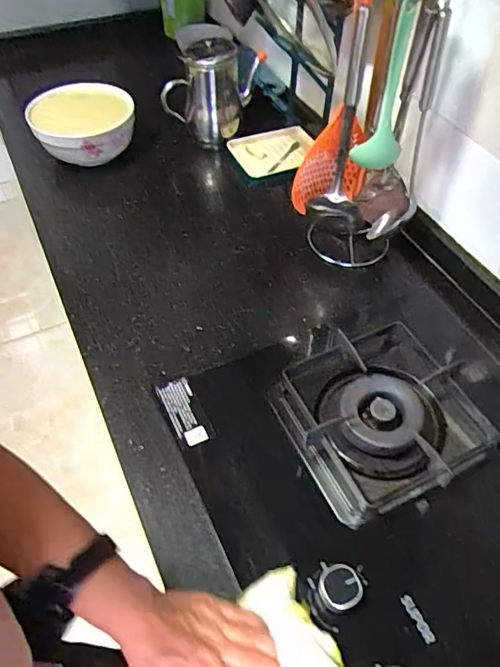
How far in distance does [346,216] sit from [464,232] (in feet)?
0.618

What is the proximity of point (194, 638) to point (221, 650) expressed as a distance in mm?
27

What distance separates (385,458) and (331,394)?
105 millimetres

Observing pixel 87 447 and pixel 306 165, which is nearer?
pixel 306 165

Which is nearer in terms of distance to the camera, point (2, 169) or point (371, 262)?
point (371, 262)

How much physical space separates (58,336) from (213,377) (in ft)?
4.040

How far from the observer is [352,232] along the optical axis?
32.83 inches

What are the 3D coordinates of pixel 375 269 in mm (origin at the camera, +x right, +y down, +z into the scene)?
(207, -104, 826)

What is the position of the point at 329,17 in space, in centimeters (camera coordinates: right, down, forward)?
(12.6, -49.2, 80.5)

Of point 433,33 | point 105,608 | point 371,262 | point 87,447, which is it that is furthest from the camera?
point 87,447

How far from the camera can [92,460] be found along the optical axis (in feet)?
4.986

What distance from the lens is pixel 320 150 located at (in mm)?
762

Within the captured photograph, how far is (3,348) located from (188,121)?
3.768 feet

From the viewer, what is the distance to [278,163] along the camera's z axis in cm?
99.3

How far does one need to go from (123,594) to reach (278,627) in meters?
0.152

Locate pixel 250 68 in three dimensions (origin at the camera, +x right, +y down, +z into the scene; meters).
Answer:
(0.002, -0.532, 1.035)

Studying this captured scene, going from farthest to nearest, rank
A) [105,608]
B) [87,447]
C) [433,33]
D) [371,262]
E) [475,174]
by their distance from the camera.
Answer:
[87,447] > [371,262] > [475,174] > [433,33] > [105,608]

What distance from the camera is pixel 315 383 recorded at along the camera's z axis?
0.677m

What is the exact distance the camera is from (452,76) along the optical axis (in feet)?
2.219

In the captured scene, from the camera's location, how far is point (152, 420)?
64.2 cm

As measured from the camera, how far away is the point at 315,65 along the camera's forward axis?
0.904m

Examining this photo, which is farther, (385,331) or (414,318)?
(414,318)

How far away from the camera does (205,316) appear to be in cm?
75.3
